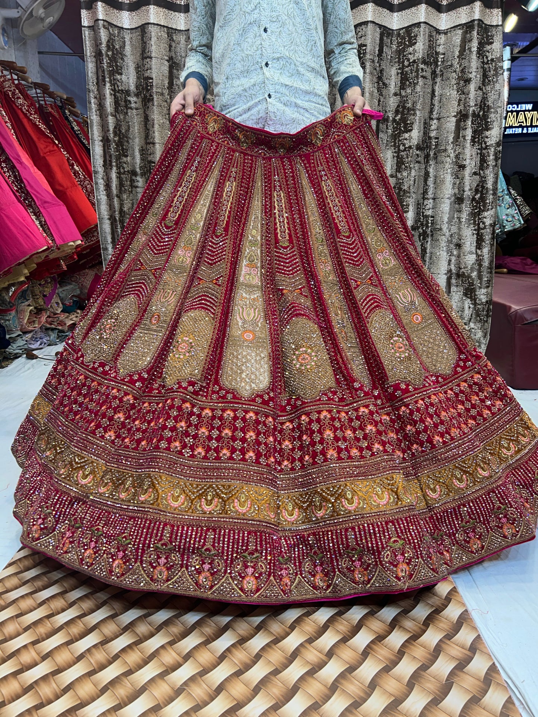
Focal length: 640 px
Operator: Determine the distance from the lehenga waistband at pixel (x=273, y=139) to the spot at pixel (x=257, y=92). (in m) Answer in a sentence.
Robot: A straight line from the lehenga waistband at pixel (x=273, y=139) to the spot at pixel (x=257, y=92) would be 0.15 m long.
Operator: Which of the spot at pixel (x=126, y=59) and the lehenga waistband at pixel (x=273, y=139) is the camera farther from? Answer in a sentence.
Robot: Between the spot at pixel (x=126, y=59) and the lehenga waistband at pixel (x=273, y=139), the object deeper in the scene is the spot at pixel (x=126, y=59).
Operator: What's the camera's distance to the spot at pixel (x=257, y=92), in m? Answer in a sentence.
Robot: In this image, the depth of the spot at pixel (x=257, y=92) is roughly 1.64 m.
Operator: If I'm looking through this camera, how far away is the spot at pixel (x=330, y=227), in m? Answer in a sentence.
Robot: From where the picture was taken, the spot at pixel (x=330, y=227) is about 1.61 m away.
Operator: What's the distance from my viewpoint to the spot at pixel (x=92, y=437), in m? Answer in a sentence.
Robot: In this image, the depth of the spot at pixel (x=92, y=437) is roughly 1.44 m.
